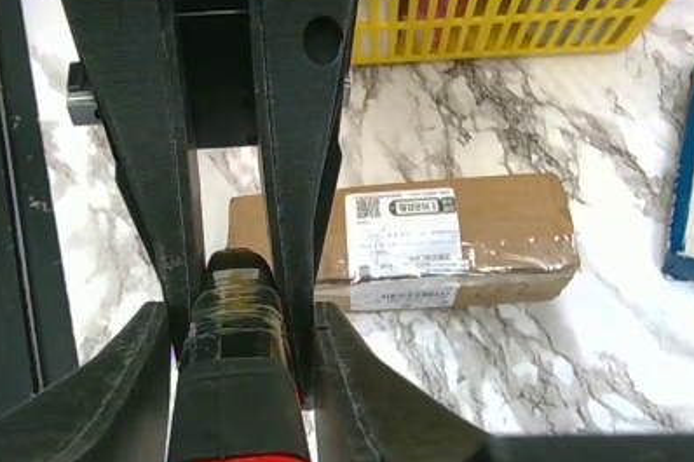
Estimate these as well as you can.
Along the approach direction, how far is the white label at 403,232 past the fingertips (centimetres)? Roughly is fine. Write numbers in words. Twenty-two centimetres
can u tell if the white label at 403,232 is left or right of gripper Right
